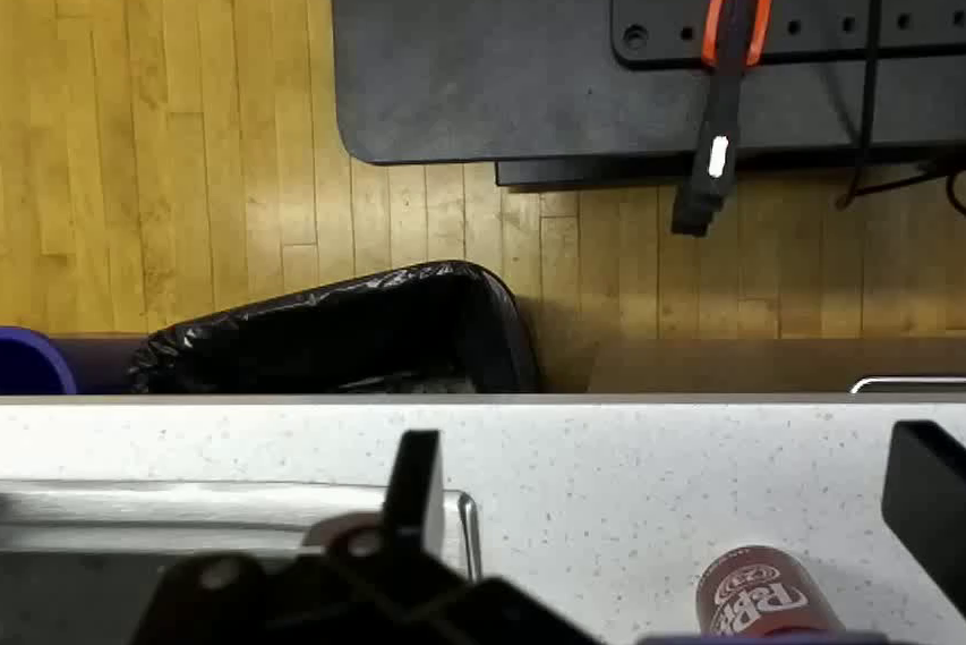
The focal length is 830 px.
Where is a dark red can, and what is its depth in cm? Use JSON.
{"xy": [760, 600], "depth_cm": 33.1}
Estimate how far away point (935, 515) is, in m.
0.138
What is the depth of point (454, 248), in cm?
127.6
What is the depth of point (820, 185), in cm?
118.6
